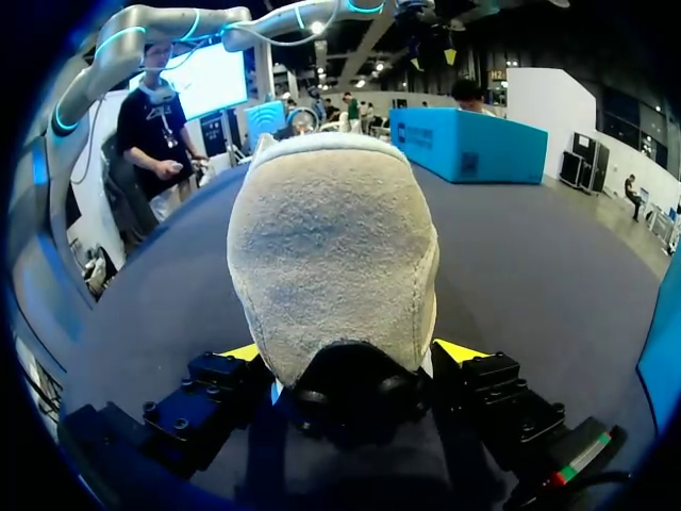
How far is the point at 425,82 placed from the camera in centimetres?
479.7

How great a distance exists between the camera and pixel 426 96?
5032 millimetres

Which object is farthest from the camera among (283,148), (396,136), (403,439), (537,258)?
(396,136)

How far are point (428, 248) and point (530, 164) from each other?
1.711ft

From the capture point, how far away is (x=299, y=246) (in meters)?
0.06

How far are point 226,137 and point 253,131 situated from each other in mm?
980

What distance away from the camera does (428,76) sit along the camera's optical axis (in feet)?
15.29

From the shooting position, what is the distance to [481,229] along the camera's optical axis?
0.24 metres

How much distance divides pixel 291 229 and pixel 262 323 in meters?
0.03

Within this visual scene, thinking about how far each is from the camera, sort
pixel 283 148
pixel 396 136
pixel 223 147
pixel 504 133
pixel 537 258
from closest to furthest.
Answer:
pixel 283 148 < pixel 537 258 < pixel 504 133 < pixel 396 136 < pixel 223 147

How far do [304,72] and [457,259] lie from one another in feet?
22.98

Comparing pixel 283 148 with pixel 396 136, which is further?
pixel 396 136

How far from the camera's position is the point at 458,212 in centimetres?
27.3

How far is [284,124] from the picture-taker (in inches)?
100.60

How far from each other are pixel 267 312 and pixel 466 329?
12.9 centimetres

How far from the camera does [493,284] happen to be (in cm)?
16.5

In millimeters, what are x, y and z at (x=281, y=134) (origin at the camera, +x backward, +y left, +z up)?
(-2231, 870, 1495)

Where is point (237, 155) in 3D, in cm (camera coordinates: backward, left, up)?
(-337.2, 215.5, 193.9)

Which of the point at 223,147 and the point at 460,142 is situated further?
the point at 223,147

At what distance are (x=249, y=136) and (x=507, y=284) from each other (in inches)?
138.59

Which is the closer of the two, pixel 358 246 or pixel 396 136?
pixel 358 246

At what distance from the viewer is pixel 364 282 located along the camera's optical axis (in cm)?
6.4

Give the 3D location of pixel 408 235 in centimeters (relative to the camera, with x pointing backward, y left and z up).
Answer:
(-6.4, -1.5, 0.8)
